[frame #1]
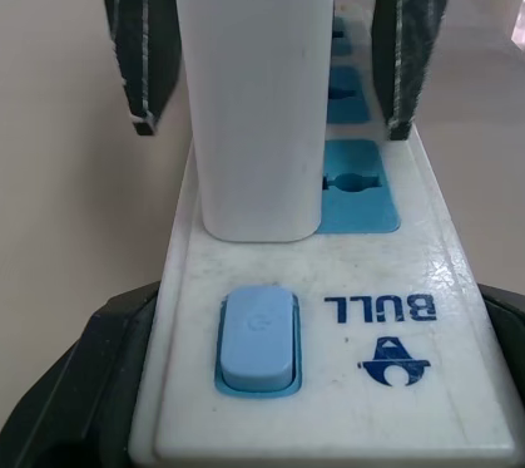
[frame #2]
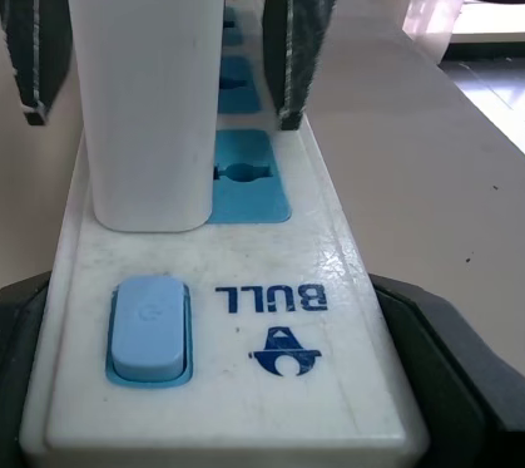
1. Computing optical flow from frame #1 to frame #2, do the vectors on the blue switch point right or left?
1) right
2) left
2)
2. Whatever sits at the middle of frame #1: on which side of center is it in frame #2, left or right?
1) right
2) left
2)
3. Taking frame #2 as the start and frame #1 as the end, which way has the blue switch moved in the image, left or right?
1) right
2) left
1)
